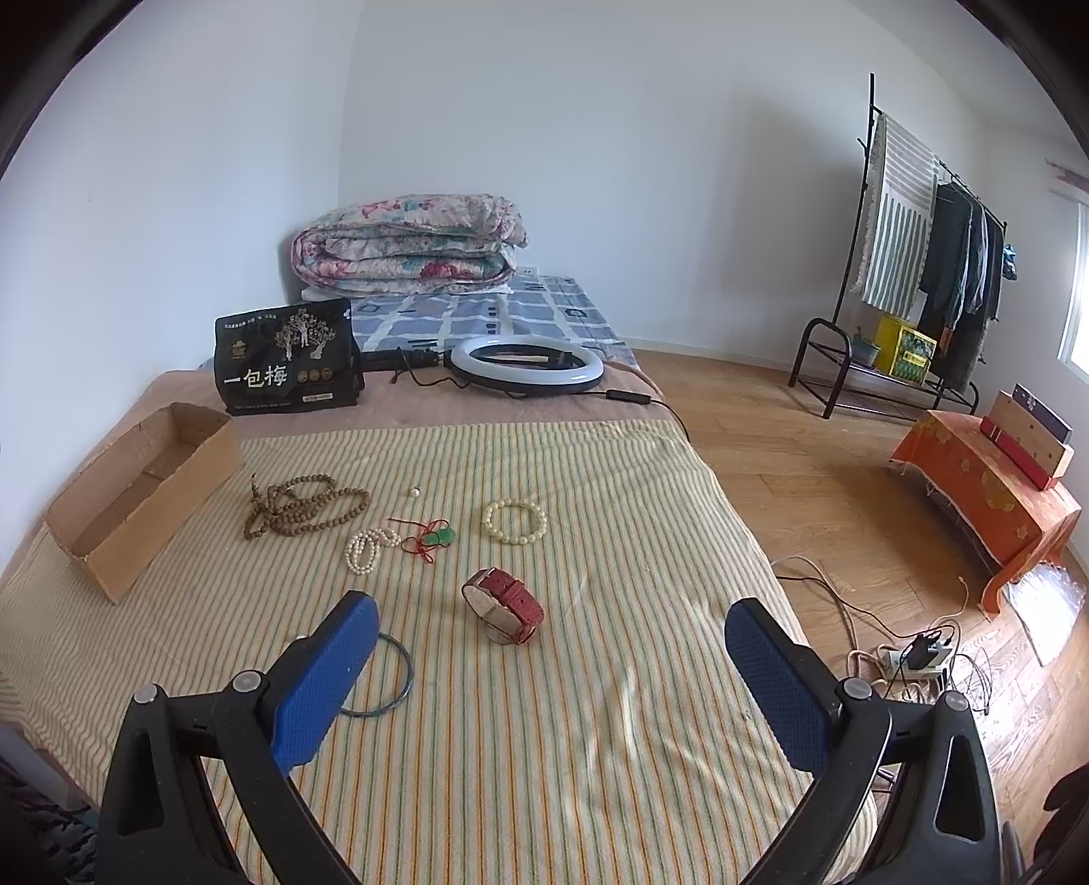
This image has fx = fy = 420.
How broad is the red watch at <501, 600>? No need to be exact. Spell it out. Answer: Six centimetres
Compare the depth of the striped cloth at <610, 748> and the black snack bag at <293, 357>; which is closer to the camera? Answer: The striped cloth
